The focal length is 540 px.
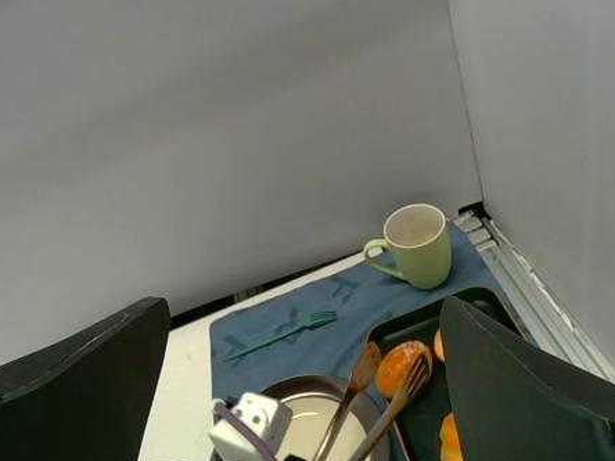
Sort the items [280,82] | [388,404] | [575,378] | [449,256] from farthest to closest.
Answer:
[449,256], [280,82], [388,404], [575,378]

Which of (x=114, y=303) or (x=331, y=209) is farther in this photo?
(x=114, y=303)

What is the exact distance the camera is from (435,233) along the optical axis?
0.72m

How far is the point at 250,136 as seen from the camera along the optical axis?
0.70 meters

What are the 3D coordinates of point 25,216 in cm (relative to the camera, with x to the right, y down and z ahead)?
(-37.1, -1.8, 72.5)

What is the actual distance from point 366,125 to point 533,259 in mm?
292

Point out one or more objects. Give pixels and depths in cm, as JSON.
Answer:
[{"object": "bread", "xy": [399, 364], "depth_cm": 62.7}]

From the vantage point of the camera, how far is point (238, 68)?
25.32 inches

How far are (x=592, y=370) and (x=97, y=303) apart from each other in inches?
27.70

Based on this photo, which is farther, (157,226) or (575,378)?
(157,226)

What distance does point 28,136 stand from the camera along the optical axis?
65.4 cm

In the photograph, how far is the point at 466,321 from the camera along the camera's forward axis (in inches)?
5.00

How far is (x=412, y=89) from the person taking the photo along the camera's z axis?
696 millimetres

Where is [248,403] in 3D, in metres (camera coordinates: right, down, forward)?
(-0.048, 0.142, 0.440)

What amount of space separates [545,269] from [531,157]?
18.0 cm

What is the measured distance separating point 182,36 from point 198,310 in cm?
45.2

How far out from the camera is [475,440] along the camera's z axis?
117 millimetres

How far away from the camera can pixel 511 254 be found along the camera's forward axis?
77.6 centimetres
